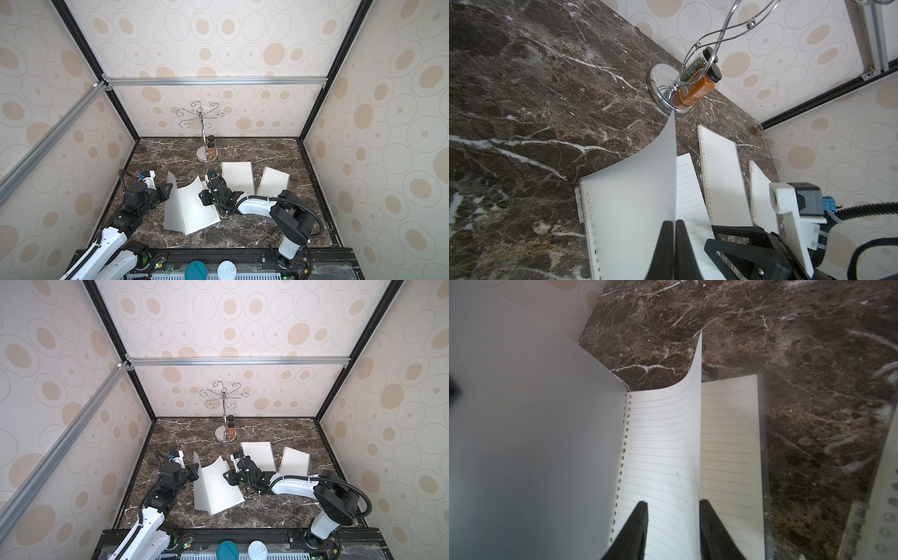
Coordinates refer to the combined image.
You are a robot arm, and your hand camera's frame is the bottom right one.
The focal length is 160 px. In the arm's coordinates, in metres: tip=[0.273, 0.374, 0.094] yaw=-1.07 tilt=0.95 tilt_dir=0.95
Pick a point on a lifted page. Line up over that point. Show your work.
Lifted page: pixel (663, 437)
Going straight down, the gripper lands at: (713, 497)
Offset right in the image ~ -0.063 m
Offset up in the image ~ 0.066 m
Image right, in the arm's axes = (cos(yaw), sin(yaw)) = (cos(-1.07), sin(-1.07)) = (0.480, -0.877)
Image up, in the arm's axes = (-sin(yaw), cos(yaw)) = (0.877, 0.480)
Move = offset right * image right + offset up * image up = -0.063 * (0.480, -0.877) + 0.066 * (0.877, 0.480) = (0.028, 0.087) m
Target = tip + move = (0.273, 0.374) + (0.028, 0.087) = (0.301, 0.461) m
Distance to move = sqrt(0.028**2 + 0.087**2) = 0.091 m
Lined up already (within 0.02 m)? 0.091 >= 0.02, so no
